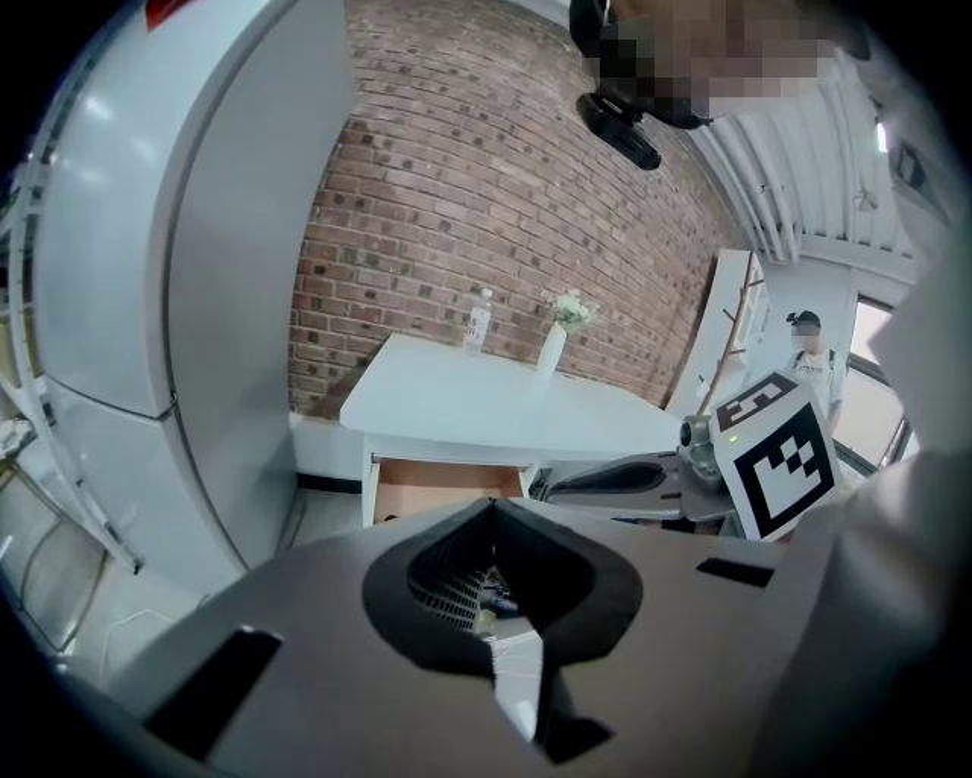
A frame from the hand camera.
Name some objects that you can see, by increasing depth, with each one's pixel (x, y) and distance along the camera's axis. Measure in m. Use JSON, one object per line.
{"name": "white cabinet", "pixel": [439, 415], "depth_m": 0.332}
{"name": "wooden drawer", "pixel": [404, 488], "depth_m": 0.428}
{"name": "clear plastic bottle", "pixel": [480, 315], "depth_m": 0.707}
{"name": "white flower bouquet", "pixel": [571, 313], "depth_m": 0.741}
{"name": "white vase", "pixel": [549, 359], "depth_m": 0.820}

